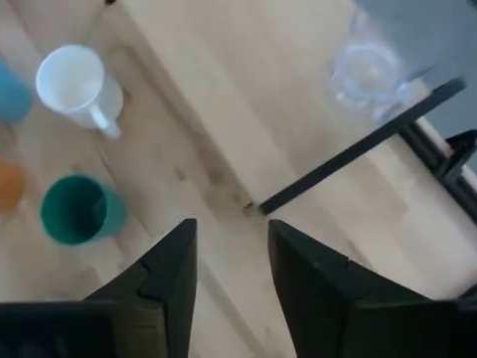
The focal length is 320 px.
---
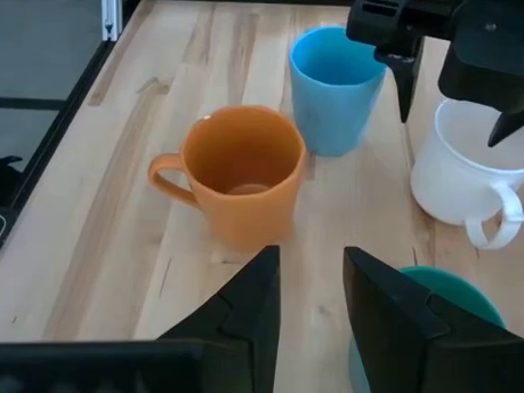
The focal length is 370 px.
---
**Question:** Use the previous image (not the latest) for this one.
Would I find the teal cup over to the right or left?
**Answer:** Left.

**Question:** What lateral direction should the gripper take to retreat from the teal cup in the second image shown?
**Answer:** Left.

